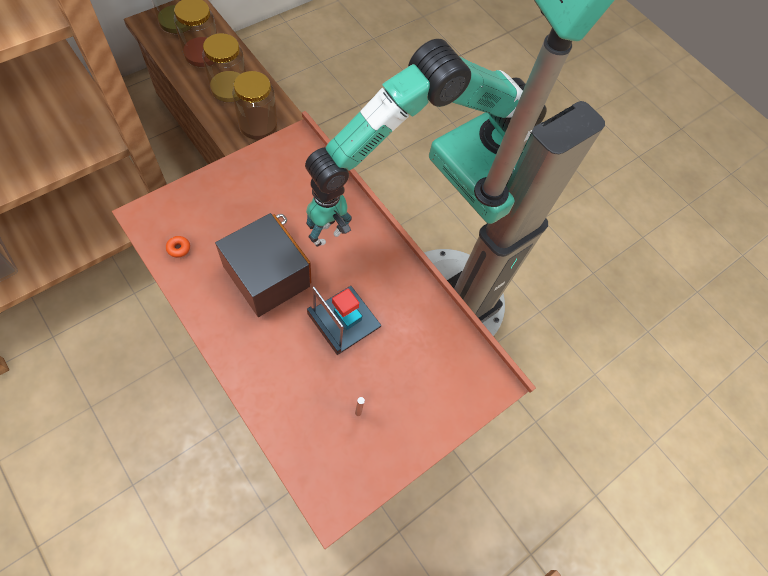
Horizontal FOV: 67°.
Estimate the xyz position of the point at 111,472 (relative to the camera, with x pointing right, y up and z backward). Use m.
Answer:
(-0.973, -0.659, -2.056)

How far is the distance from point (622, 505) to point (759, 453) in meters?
0.641

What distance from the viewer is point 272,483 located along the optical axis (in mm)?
2090

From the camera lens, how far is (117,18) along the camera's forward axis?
8.457 feet

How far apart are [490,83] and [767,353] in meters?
2.051

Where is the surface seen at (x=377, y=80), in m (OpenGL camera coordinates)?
(-0.034, 1.073, -2.977)

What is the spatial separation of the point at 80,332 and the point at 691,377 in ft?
8.206

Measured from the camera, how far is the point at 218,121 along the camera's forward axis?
2.246 meters

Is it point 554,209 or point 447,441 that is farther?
point 554,209

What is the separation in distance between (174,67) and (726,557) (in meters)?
2.848

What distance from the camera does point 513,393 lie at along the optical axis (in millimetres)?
1464

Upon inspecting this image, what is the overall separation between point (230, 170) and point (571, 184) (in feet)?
5.823

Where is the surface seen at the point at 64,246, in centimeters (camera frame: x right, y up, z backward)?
(-112.9, 14.7, -203.4)

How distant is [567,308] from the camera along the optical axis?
251.0 cm

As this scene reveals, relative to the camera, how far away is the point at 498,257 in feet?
5.692

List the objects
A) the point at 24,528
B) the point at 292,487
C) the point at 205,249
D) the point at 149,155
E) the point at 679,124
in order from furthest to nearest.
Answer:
the point at 679,124 → the point at 24,528 → the point at 149,155 → the point at 205,249 → the point at 292,487

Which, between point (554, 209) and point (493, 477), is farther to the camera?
point (554, 209)

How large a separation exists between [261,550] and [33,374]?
108.9cm

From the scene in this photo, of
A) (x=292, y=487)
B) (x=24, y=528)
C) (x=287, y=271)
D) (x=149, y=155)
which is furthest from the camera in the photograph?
(x=24, y=528)

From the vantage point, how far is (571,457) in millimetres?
2232

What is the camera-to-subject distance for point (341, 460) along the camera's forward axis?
1.354 meters

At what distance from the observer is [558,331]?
2.458m

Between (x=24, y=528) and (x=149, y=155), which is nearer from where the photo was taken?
(x=149, y=155)
